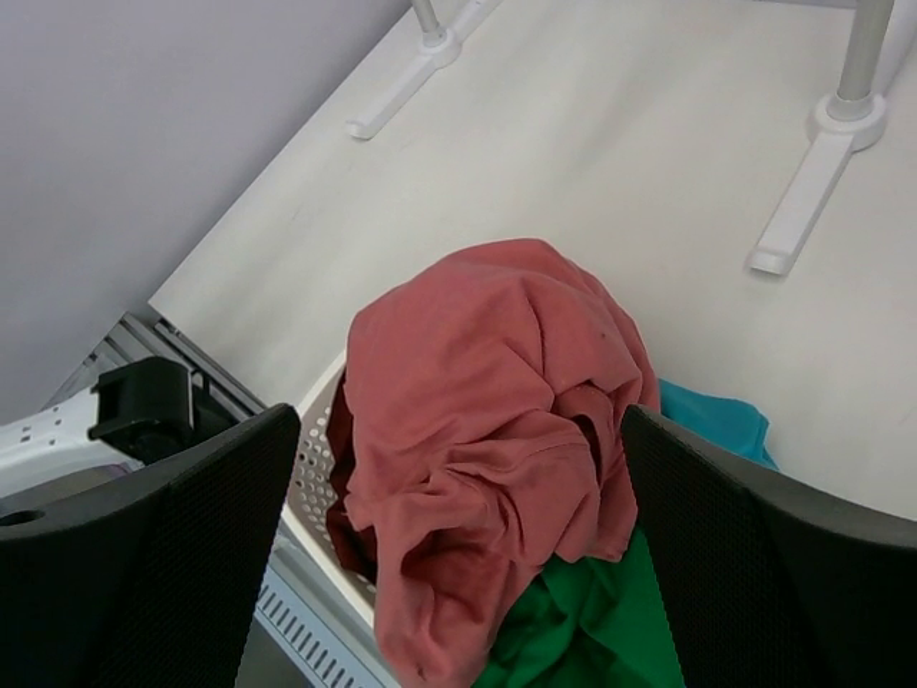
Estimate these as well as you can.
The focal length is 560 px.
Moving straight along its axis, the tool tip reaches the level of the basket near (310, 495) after 12.2 cm.
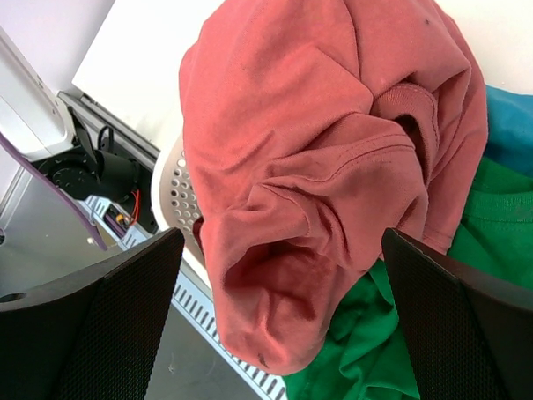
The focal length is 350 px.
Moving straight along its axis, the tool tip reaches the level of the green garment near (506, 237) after 2.5 cm.
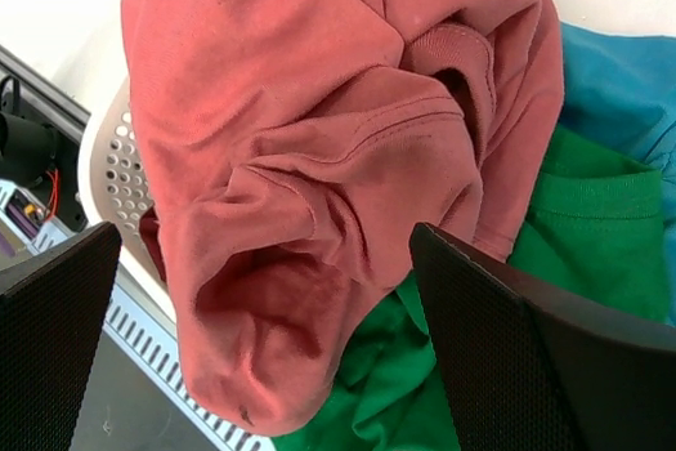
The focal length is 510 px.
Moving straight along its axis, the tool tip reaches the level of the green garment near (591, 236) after 2.9 cm.
